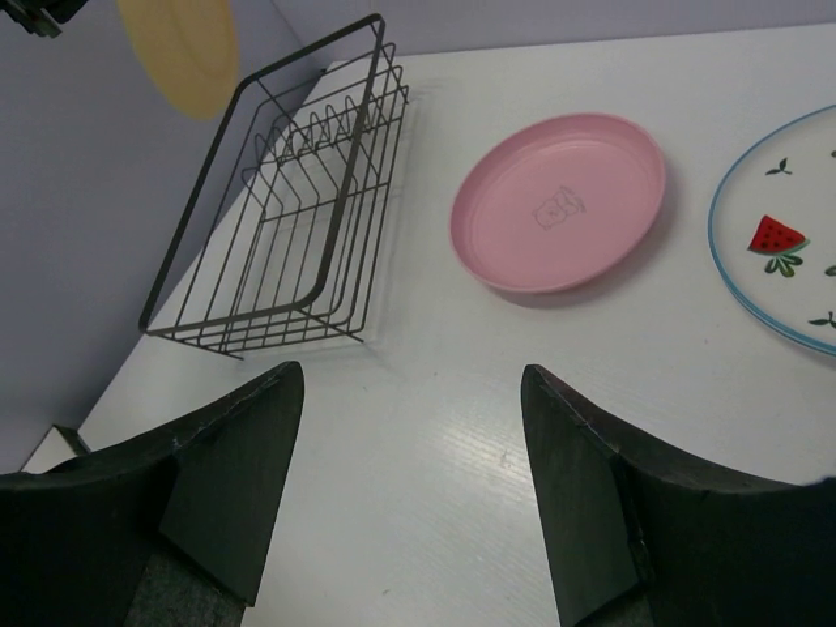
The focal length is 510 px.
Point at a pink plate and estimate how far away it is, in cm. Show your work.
Pixel: (553, 208)
Edges: (457, 254), (660, 152)
Span in the image = √((660 - 457)² + (254 - 152)²) = 227 px
Real span ≈ 19.6 cm
Depth = focal length × real span / span in the image = 510 × 19.6 / 227 = 44.0 cm
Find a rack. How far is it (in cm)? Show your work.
Pixel: (280, 274)
Edges: (245, 351), (328, 37)
Span in the image = √((328 - 245)² + (351 - 37)²) = 325 px
Real span ≈ 40.8 cm
Depth = focal length × real span / span in the image = 510 × 40.8 / 325 = 64.0 cm
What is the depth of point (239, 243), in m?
0.730
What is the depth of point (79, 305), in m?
0.712
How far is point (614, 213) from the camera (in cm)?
44.2
